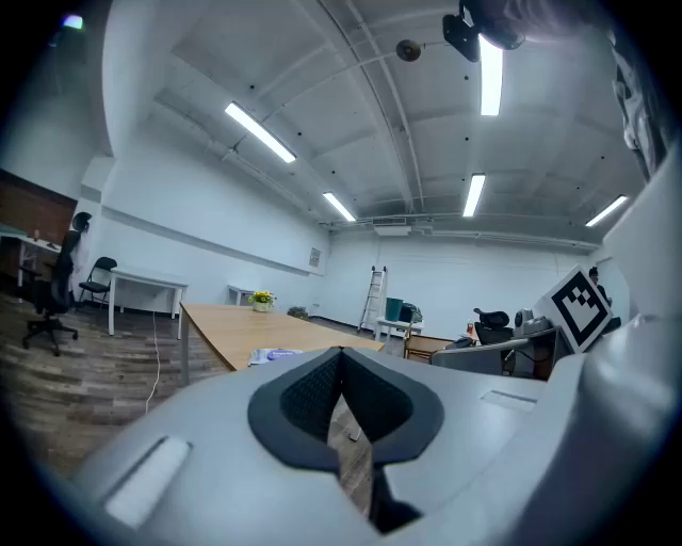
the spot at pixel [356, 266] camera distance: 4.89m
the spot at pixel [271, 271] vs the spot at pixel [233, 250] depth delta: 0.83m
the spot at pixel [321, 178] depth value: 2.95m
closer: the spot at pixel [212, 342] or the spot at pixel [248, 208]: The spot at pixel [212, 342]
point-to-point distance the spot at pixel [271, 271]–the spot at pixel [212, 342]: 3.49m
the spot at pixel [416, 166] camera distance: 2.43m
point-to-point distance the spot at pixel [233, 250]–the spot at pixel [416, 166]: 3.83m
